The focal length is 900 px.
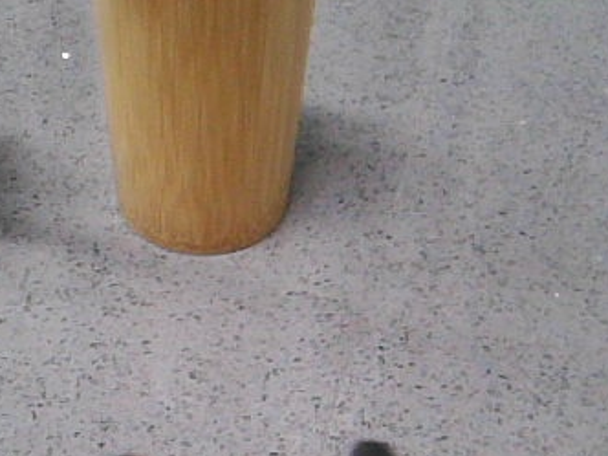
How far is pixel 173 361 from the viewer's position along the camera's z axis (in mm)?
351

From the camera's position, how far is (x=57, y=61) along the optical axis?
0.48 metres

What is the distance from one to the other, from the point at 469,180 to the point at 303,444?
17.0 centimetres

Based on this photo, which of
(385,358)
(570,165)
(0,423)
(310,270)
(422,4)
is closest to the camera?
(0,423)

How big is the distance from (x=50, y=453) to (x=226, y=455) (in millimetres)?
64

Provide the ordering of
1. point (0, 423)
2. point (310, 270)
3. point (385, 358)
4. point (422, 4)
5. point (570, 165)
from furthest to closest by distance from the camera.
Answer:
point (422, 4) > point (570, 165) > point (310, 270) > point (385, 358) > point (0, 423)

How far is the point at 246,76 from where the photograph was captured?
0.32 metres

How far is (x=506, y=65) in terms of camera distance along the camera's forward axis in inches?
20.08

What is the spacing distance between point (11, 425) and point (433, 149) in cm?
24.3

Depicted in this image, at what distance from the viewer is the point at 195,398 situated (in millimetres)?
341

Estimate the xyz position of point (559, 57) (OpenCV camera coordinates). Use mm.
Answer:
(141, -94, 519)

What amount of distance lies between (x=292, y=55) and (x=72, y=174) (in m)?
0.14

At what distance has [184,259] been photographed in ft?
1.27

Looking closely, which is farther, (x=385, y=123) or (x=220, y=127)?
(x=385, y=123)

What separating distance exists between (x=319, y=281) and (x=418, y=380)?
6.1 cm

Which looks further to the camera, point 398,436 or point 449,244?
point 449,244

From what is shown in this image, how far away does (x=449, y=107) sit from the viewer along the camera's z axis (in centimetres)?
48.0

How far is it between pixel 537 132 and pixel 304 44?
18.4cm

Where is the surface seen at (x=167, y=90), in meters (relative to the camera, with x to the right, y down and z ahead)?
(-0.049, -0.049, 0.323)

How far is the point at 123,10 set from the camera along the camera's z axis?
1.013 feet

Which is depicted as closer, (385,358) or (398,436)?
(398,436)

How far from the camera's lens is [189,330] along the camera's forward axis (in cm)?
36.2

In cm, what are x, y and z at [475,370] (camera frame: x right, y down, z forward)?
(6.8, 5.7, 36.3)
